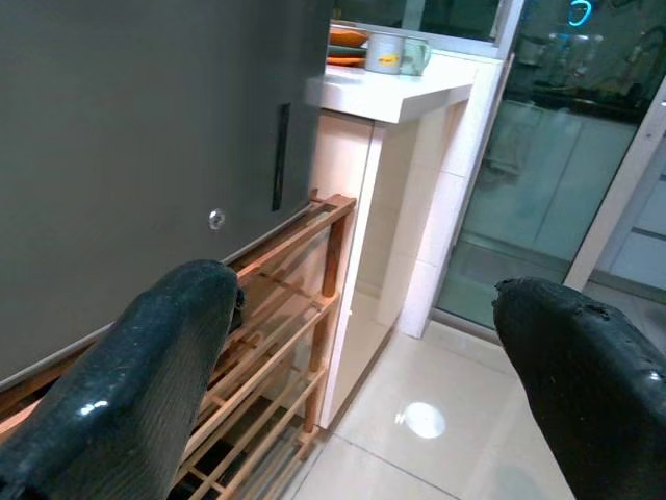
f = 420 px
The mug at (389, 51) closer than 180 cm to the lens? Yes
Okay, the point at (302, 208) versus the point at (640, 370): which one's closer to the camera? The point at (640, 370)
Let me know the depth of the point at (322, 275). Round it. 73 cm
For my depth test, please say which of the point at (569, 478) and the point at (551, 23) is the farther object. The point at (551, 23)
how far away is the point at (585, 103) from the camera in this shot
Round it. 105 cm
